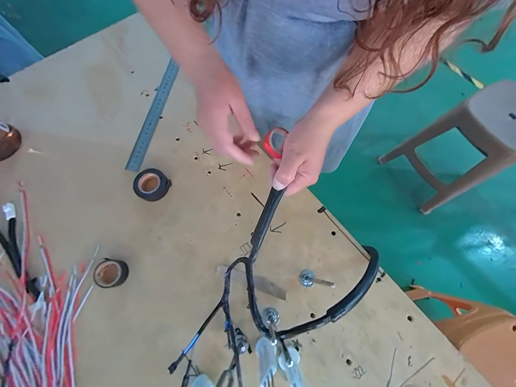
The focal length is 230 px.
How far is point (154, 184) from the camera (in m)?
0.39
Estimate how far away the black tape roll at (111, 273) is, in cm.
35.4
